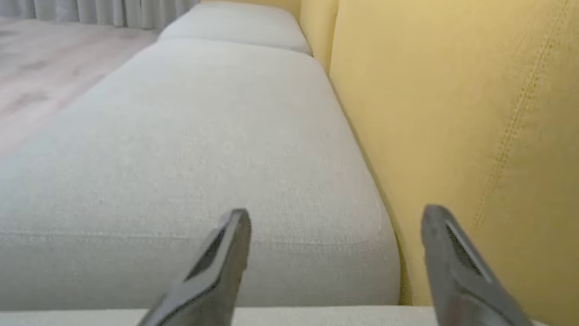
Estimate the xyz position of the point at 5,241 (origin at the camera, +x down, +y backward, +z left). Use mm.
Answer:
(86, -491, 309)

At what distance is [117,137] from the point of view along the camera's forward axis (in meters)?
0.65

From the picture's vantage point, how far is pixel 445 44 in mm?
519

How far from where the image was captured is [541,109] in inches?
14.97

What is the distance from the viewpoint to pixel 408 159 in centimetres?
59.3

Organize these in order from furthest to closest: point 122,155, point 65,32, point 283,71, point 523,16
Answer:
1. point 65,32
2. point 283,71
3. point 122,155
4. point 523,16

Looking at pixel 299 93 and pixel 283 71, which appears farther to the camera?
pixel 283 71

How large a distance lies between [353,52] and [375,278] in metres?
0.68

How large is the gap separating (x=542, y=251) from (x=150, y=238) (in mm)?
433

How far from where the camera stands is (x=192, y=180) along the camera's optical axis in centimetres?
56.6

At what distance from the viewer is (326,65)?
145.8 centimetres

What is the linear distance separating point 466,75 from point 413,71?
6.33 inches

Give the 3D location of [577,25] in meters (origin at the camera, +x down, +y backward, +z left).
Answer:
(-0.123, -0.364, -0.256)

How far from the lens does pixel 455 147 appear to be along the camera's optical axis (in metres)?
0.47

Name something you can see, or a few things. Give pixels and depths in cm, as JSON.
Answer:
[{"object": "yellow backrest", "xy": [537, 126], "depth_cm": 38.5}]

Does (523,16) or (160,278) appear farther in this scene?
(160,278)

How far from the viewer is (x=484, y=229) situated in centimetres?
44.0

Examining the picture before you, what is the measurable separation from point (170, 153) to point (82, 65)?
74.55 inches
